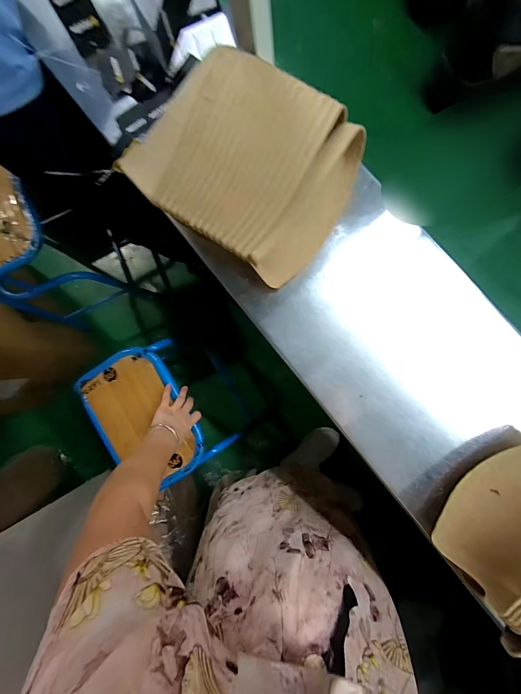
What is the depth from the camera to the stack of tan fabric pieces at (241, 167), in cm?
32.9
